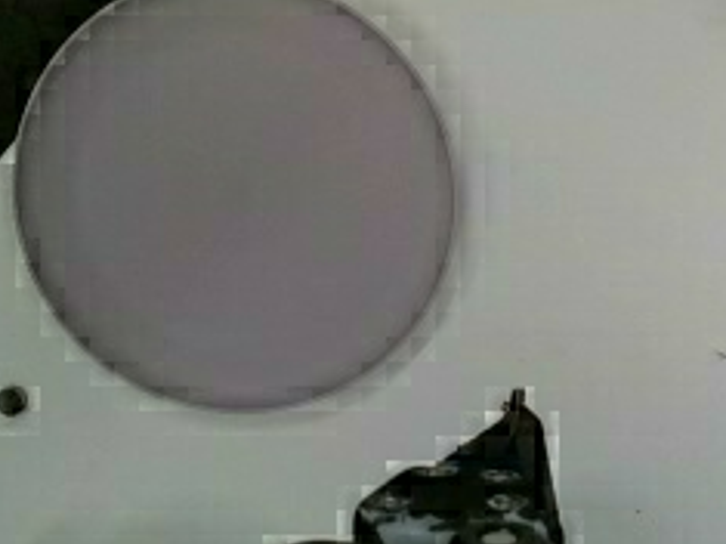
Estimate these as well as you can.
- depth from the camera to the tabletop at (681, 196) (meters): 0.464
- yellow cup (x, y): not in the image
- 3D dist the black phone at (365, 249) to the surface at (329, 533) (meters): black phone not found
